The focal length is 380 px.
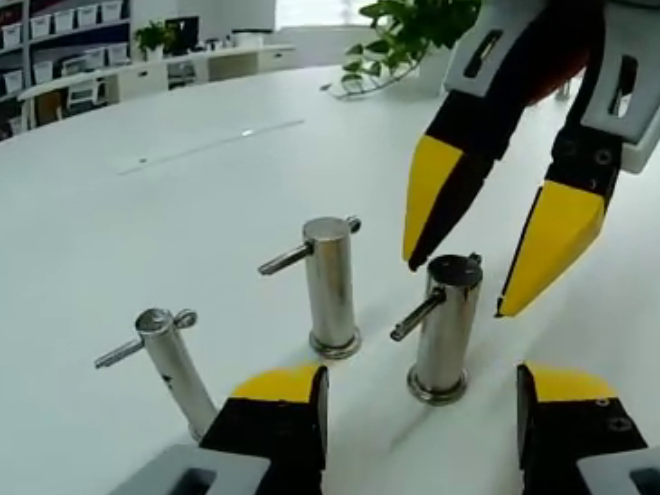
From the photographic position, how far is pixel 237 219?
0.987 feet

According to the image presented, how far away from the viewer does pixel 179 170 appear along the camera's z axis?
39.8 cm

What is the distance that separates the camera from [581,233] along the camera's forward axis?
0.098m

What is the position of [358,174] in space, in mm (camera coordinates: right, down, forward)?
(28, -72, 370)

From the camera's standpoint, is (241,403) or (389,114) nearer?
(241,403)

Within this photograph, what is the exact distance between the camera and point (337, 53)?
3297 mm

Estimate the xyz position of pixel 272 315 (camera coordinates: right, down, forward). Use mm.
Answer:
(-32, 37, 206)

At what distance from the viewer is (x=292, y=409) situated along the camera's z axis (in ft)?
0.296

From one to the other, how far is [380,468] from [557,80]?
17.7cm

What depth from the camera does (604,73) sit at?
0.095m

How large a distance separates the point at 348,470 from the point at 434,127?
0.448ft

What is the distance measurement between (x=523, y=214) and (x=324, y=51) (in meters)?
3.641

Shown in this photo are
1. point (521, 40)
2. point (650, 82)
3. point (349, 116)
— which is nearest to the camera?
point (650, 82)

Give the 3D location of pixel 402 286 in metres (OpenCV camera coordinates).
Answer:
(0.042, 0.023, 0.222)

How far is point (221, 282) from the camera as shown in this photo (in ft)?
0.761

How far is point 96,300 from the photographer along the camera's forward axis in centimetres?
21.4

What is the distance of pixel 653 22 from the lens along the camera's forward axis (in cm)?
8.1

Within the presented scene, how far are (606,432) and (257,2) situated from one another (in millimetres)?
5111

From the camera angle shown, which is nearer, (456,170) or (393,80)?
(456,170)

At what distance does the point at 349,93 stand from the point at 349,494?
29.89 inches

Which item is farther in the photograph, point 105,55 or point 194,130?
point 105,55

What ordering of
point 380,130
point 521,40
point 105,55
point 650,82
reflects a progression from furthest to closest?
1. point 105,55
2. point 380,130
3. point 521,40
4. point 650,82

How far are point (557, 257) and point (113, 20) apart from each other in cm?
548.0
